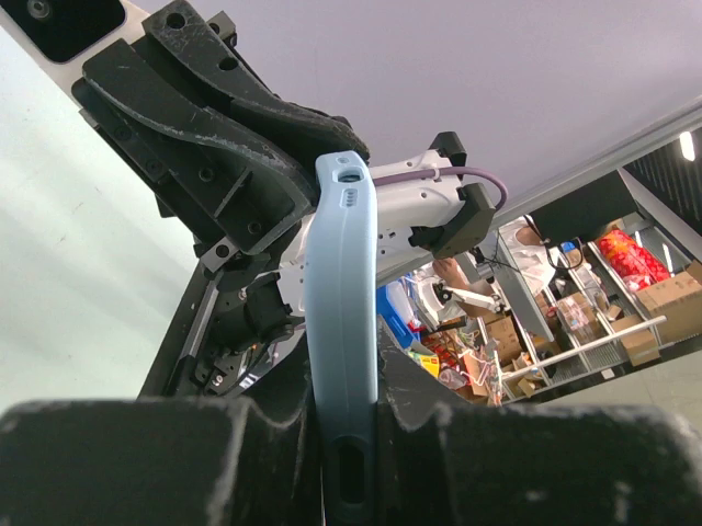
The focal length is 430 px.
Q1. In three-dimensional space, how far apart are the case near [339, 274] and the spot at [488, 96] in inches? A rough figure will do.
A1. 30

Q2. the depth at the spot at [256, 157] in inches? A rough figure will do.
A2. 6

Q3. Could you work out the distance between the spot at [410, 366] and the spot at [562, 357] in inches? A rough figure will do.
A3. 166

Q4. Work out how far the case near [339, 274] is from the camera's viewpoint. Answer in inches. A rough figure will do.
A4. 3

